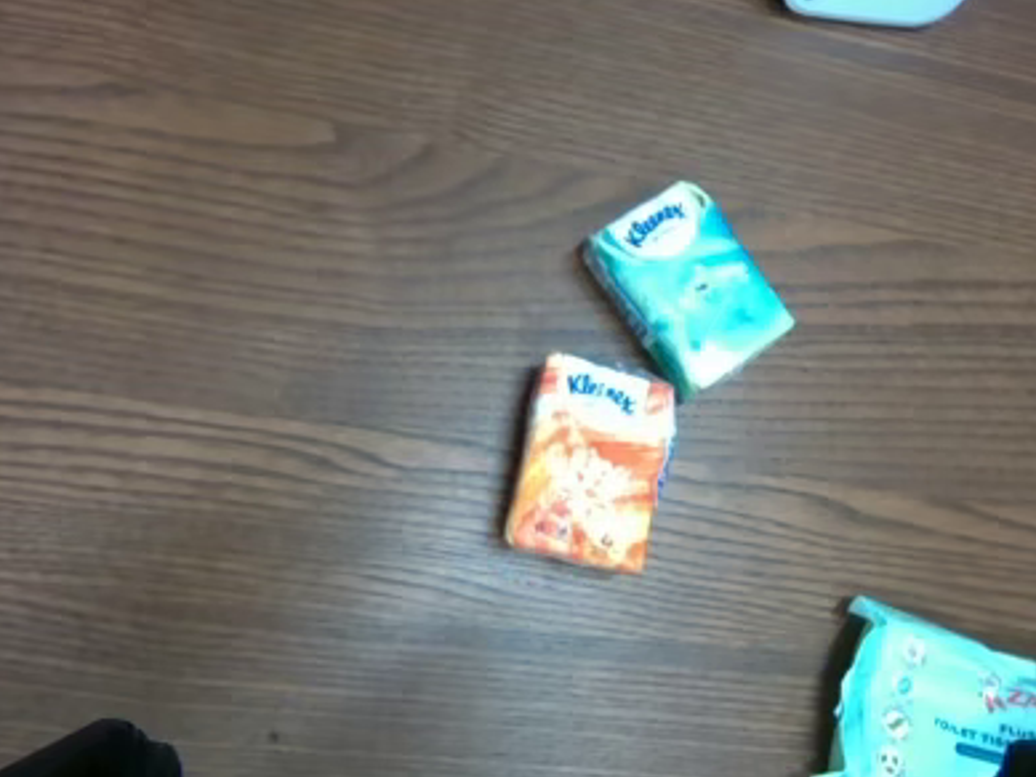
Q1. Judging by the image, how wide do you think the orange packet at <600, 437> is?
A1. 5.2 centimeters

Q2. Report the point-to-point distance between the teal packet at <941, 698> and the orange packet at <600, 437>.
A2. 17.3 centimeters

